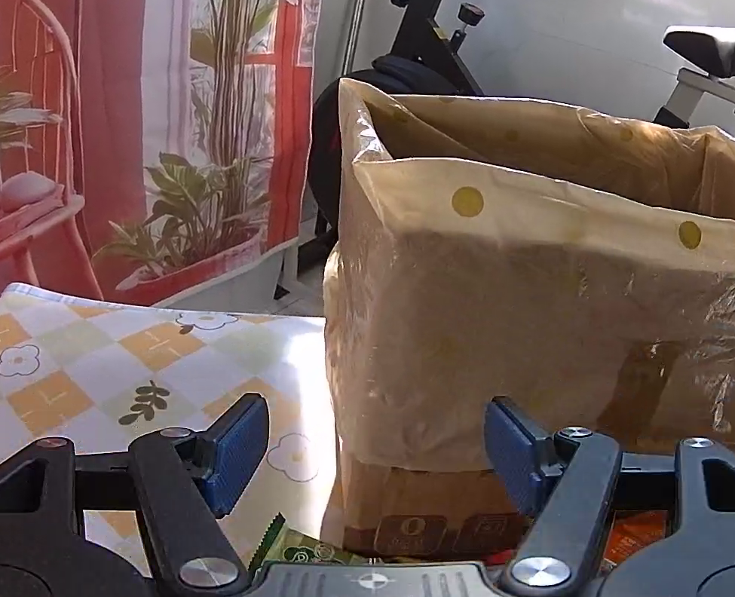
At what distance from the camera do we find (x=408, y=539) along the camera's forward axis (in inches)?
11.38

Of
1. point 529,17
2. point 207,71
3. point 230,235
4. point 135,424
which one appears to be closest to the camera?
point 135,424

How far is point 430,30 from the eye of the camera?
1.109 meters

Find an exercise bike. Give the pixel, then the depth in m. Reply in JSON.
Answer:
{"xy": [467, 13], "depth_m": 1.051}

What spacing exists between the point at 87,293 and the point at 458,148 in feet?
2.179

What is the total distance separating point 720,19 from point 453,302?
3.906ft

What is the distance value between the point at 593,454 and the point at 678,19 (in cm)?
128.0

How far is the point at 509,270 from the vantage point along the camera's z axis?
0.193m

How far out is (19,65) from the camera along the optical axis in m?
0.556

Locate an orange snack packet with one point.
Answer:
(633, 531)

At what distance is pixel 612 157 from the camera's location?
0.376 m

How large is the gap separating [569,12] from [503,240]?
1249mm

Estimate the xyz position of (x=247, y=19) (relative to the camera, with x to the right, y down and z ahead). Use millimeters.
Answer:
(-200, -457, 832)

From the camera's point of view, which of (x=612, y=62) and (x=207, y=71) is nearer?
(x=207, y=71)

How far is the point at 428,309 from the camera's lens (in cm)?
20.2

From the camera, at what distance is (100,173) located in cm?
74.2

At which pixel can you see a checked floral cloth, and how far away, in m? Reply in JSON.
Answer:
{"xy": [82, 366], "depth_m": 0.406}

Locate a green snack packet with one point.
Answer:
(302, 552)

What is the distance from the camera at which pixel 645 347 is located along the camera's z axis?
21.5cm

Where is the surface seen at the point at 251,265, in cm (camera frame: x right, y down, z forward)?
(-23.2, -6.4, 110.7)

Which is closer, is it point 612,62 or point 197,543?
point 197,543

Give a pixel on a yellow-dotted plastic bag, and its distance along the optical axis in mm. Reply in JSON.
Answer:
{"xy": [574, 307], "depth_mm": 202}
